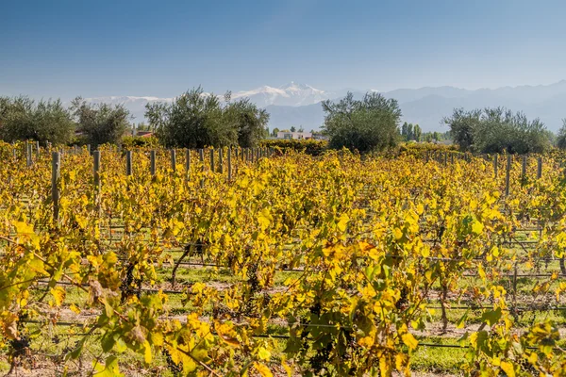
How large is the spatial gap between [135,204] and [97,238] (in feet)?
3.44

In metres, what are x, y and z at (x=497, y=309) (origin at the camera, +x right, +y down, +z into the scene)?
(0.90, 0.51, 2.06)

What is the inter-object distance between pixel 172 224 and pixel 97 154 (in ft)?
16.9

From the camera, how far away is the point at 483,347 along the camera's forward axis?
2.17m

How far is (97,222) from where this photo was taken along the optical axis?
5340mm

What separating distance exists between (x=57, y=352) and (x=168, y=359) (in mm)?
1431

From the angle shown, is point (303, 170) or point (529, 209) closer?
point (529, 209)

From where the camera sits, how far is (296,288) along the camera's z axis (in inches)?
122

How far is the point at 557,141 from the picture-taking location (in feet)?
125

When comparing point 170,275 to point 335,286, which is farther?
point 170,275

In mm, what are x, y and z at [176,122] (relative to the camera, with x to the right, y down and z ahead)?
(-5336, -3344, 24672)

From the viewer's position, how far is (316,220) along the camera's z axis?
8758mm

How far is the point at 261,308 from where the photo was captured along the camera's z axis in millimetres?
3576

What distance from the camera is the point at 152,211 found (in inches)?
262

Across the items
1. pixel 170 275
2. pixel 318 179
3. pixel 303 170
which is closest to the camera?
pixel 170 275

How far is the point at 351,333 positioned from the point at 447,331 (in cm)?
305

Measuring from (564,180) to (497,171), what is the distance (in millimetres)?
8005

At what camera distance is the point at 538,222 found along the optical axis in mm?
9484

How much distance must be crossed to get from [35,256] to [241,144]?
32.8 meters

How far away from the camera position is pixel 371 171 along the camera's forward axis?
12883mm

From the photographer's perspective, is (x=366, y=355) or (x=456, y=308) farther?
(x=456, y=308)

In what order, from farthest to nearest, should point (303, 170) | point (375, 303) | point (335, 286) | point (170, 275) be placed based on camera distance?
1. point (303, 170)
2. point (170, 275)
3. point (335, 286)
4. point (375, 303)

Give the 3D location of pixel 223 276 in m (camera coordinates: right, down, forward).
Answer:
(-0.83, 1.22, 6.77)
